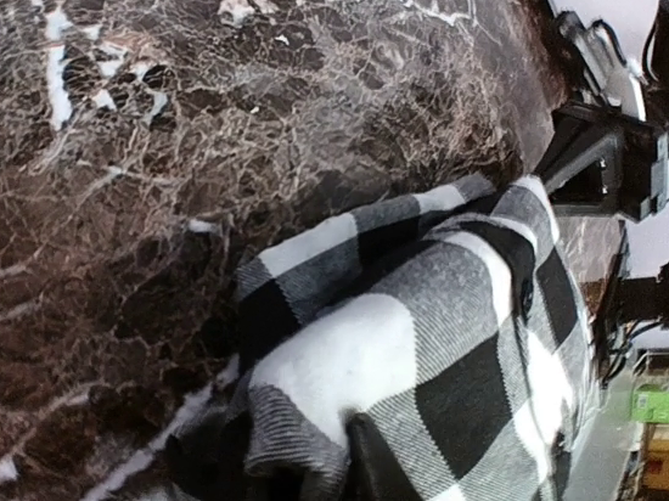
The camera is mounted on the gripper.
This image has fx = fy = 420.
**Question:** how far to the cloth at x=422, y=317 from gripper tips in each direction
Round it. Reply in plain English.
**Answer:** I'd say 3 cm to the right, 2 cm up and 2 cm forward.

